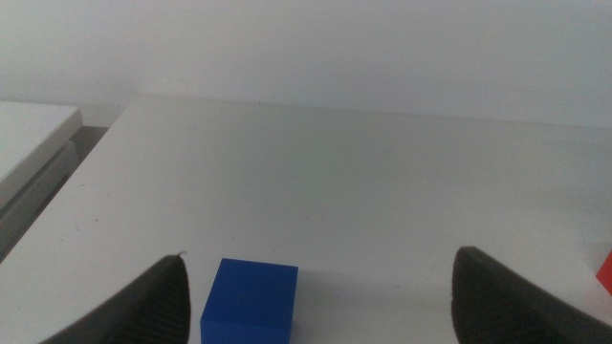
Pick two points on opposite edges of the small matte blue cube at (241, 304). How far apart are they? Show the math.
True size ≈ 5.0 cm
Endpoints: (207, 300), (292, 310)
Size in the image = √((292 - 207)² + (310 - 300)²) = 86 px
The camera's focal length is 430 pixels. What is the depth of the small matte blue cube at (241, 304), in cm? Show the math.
Depth = focal length × true size / size in the image = 430 × 5.0 / 86 = 25.0 cm
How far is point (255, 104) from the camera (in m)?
0.621
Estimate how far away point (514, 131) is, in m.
0.609
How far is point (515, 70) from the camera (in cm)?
59.1
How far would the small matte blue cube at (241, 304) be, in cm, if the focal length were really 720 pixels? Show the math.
Depth = focal length × true size / size in the image = 720 × 5.0 / 86 = 41.9 cm
